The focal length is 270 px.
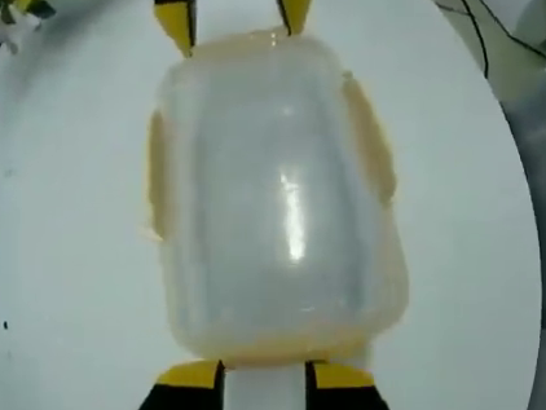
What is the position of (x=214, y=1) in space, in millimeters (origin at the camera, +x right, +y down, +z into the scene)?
(-73, -268, 277)

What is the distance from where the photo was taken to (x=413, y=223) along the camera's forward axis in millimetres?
181

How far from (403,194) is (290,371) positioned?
0.15 meters

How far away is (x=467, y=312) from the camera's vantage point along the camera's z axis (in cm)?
15.8

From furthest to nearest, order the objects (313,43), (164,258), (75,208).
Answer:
(313,43) > (75,208) > (164,258)

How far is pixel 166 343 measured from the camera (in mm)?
173

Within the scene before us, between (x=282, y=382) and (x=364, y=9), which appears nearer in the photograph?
(x=282, y=382)

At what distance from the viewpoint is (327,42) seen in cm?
23.5

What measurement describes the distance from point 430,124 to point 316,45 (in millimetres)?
130

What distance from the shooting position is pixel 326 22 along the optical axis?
245 mm

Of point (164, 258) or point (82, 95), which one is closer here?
point (164, 258)

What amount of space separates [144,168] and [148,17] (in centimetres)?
25.6

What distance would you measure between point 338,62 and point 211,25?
154mm

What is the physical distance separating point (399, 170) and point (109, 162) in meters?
0.25

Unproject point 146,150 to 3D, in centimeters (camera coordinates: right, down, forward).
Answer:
(-11.0, -5.0, 21.9)

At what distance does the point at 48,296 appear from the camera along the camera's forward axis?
0.19 m

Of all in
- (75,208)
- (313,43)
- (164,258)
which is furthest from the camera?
(313,43)

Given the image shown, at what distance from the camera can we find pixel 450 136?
19.7 centimetres

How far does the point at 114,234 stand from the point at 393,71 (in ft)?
0.95

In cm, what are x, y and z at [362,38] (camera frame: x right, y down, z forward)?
(9.3, -17.6, 23.4)

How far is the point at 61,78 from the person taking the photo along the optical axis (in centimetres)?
28.2

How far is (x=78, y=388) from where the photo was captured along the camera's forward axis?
0.17 m

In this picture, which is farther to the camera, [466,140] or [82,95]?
[82,95]
